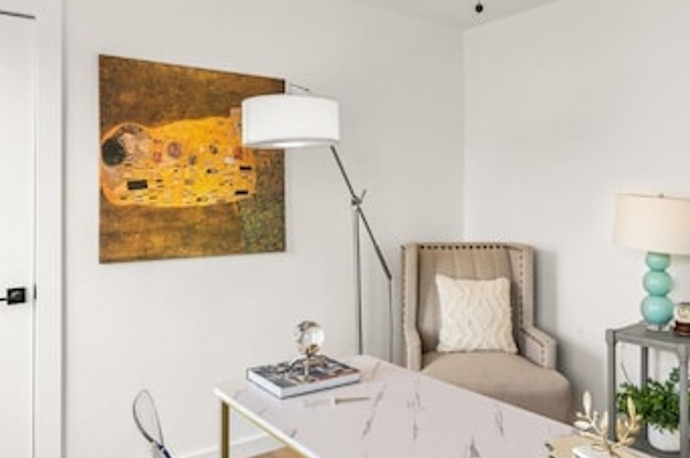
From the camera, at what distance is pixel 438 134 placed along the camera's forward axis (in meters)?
4.00

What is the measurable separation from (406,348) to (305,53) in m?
1.70

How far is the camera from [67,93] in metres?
2.74

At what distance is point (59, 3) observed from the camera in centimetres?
268

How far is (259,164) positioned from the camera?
321 centimetres

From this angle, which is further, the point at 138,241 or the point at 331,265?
the point at 331,265

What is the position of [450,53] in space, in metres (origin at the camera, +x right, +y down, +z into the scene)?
(0.71, -1.17, 4.05)

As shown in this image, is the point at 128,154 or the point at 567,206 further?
the point at 567,206

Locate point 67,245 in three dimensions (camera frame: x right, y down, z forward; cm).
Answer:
(-120, 6, 277)

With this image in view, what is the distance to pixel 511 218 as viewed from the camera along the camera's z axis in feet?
12.6

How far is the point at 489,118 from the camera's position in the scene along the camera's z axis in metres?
3.97

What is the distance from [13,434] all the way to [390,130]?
2441 mm

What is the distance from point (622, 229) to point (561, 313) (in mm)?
833

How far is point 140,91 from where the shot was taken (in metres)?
2.87

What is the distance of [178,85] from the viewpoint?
2.96 metres

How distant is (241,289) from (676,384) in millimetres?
2126

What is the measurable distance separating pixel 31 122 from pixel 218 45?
3.09ft

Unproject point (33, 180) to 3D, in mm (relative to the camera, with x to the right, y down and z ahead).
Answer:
(-1302, -208, 2672)

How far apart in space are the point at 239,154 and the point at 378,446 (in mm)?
1874

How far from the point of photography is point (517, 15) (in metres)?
3.73
